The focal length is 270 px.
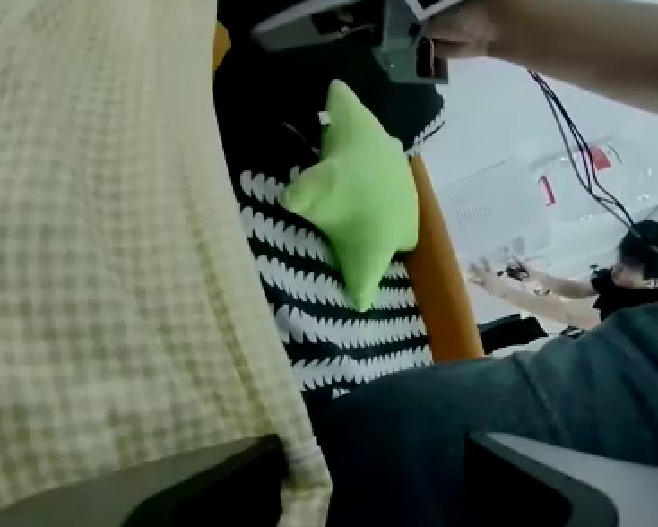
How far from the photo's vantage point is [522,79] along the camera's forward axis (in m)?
0.548

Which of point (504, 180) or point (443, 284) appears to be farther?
point (504, 180)

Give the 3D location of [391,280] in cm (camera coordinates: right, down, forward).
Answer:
(12.3, 3.3, 52.1)

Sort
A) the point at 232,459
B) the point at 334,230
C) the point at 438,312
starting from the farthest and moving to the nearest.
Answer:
the point at 438,312 → the point at 334,230 → the point at 232,459

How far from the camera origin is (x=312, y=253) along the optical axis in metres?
0.396

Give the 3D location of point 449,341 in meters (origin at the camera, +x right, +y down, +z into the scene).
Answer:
(0.255, 0.165, 0.521)

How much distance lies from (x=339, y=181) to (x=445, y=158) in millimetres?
665

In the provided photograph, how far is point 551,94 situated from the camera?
1.902 feet

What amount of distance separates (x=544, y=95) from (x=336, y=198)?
75.9cm

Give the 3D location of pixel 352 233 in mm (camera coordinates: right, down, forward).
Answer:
(33, -43, 390)

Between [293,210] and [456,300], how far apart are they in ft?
1.315

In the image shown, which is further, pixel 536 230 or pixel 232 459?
pixel 536 230

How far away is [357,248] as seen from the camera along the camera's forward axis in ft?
1.292

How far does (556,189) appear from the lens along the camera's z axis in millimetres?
881

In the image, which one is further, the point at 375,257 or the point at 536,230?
the point at 536,230

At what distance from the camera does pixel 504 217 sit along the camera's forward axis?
938mm

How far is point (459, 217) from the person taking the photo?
1.038m

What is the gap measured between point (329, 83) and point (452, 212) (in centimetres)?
80.9

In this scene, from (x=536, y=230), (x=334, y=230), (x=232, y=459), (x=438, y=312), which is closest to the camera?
(x=232, y=459)

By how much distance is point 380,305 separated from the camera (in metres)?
0.472

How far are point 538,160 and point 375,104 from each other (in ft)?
2.760

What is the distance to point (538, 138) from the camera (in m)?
0.763

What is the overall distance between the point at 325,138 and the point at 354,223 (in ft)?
0.478
